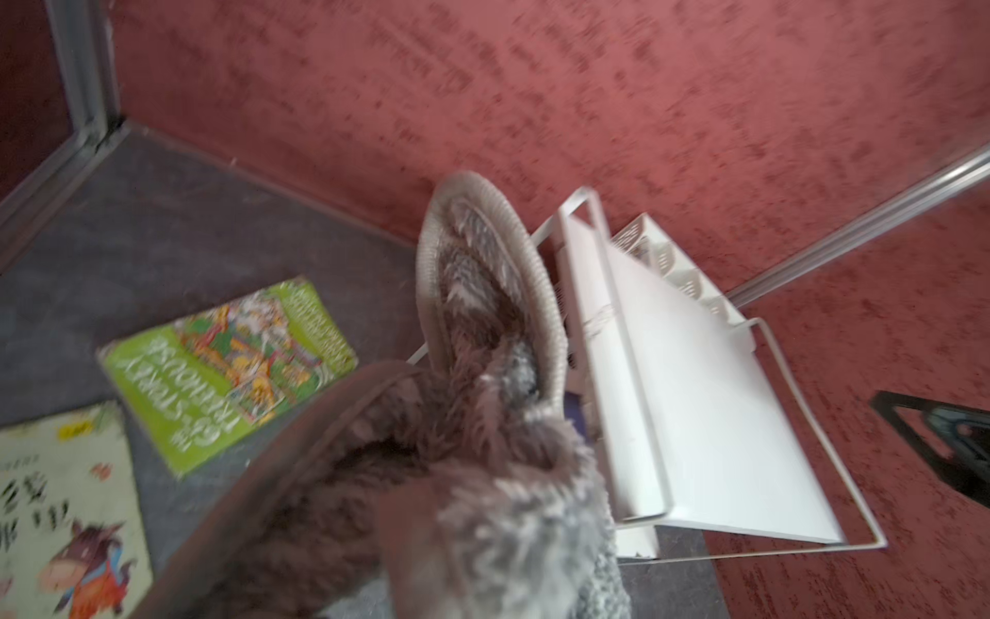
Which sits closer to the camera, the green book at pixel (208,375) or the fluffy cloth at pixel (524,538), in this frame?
The fluffy cloth
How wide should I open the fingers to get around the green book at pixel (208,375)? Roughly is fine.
5in
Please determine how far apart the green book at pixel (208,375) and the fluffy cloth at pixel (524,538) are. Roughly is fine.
16in
